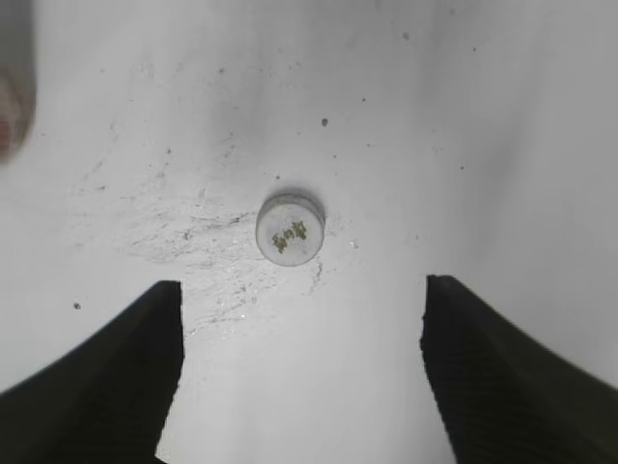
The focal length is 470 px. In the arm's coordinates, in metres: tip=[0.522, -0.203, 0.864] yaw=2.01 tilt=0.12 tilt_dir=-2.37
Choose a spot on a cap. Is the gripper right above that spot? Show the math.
Cap: pixel (289, 228)
Spot straight below the gripper: (310, 216)
Error right in the image ≈ -0.009 m
Error up in the image ≈ -0.005 m
Image right, in the arm's axes = (cos(yaw), sin(yaw)) = (cos(2.01), sin(2.01)) = (-0.425, 0.905)
Image up, in the arm's axes = (-sin(yaw), cos(yaw)) = (-0.905, -0.425)
Move = error right * image right + error up * image up = -0.009 * (-0.425, 0.905) + (-0.005) * (-0.905, -0.425) = (0.008, -0.006) m
Goal = tip + move = (0.522, -0.203) + (0.008, -0.006) = (0.530, -0.209) m
Distance to move = sqrt(0.008^2 + (-0.006)^2) = 0.010 m
Lined up (within 0.02 m)? 0.010 < 0.02, so yes
